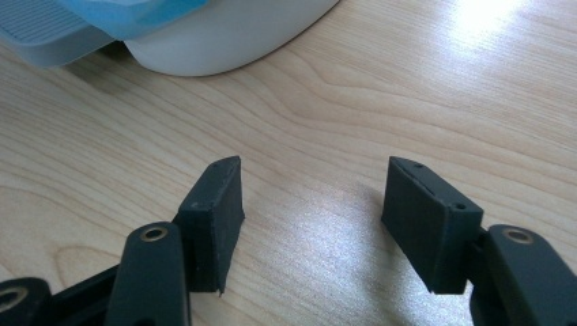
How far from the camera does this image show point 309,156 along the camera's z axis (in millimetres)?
121

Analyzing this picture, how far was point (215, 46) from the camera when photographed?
0.416 ft

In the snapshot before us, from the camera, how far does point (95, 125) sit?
5.13 inches

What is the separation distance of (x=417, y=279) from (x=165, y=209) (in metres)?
0.092

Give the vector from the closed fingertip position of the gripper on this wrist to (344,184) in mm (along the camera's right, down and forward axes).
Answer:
(13, 2, 3)

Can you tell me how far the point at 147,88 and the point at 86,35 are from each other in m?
0.031

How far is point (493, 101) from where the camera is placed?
13.6 centimetres

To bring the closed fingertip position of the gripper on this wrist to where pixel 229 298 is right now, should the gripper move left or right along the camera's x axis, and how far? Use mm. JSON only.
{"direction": "left", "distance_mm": 28}

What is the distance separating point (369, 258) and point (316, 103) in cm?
7.1

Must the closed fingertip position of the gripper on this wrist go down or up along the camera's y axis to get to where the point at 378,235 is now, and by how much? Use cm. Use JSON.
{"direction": "down", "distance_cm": 1.9}

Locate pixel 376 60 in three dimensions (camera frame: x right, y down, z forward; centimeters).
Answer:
(4.5, -5.2, 15.0)

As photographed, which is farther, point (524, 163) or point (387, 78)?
point (387, 78)

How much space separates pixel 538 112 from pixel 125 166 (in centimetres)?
18.1

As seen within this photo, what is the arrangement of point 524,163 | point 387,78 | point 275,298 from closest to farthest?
point 275,298, point 524,163, point 387,78

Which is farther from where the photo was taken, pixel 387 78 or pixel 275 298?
pixel 387 78

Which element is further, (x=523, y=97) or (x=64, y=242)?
(x=523, y=97)

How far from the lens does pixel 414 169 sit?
0.083 m

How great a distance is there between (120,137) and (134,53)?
0.127 ft

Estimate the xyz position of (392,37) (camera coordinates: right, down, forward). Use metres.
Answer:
(0.056, -0.068, 0.159)

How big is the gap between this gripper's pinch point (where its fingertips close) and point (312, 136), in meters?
0.023

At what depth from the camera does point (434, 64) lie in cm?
14.8

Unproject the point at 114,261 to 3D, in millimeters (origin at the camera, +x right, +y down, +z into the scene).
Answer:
(-59, 34, 100)

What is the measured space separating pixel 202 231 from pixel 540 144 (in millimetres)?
141

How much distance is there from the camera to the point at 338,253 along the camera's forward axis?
10.2 cm

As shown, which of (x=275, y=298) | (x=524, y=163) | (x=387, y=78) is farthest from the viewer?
(x=387, y=78)

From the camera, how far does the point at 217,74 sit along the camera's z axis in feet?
0.476

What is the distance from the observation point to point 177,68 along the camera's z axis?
13.5 cm
